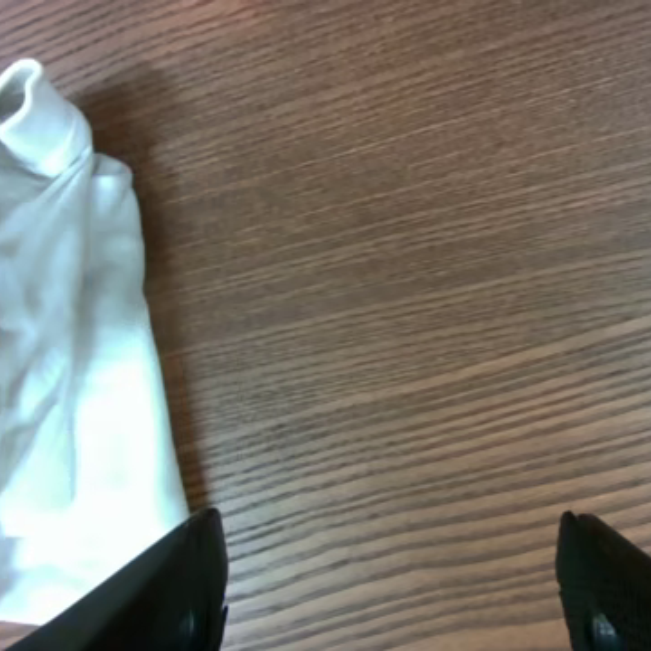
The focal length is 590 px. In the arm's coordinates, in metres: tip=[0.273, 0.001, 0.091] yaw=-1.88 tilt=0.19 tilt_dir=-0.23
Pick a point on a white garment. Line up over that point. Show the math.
White garment: at (9, 431)
Spot straight below the gripper: (411, 355)
Gap right in the image ~ -0.124 m
Gap up in the image ~ -0.020 m
Image right, in the arm's axes = (cos(yaw), sin(yaw)) = (cos(-1.88), sin(-1.88)) = (-0.304, -0.953)
Image up, in the arm's axes = (-sin(yaw), cos(yaw)) = (0.953, -0.304)
Move = gap right * image right + gap up * image up = -0.124 * (-0.304, -0.953) + (-0.020) * (0.953, -0.304) = (0.019, 0.124) m
Target = tip + move = (0.273, 0.001) + (0.019, 0.124) = (0.292, 0.125) m
Distance to move = sqrt(0.019**2 + 0.124**2) = 0.125 m
Lined up before moving (within 0.02 m)? 0.125 >= 0.02, so no
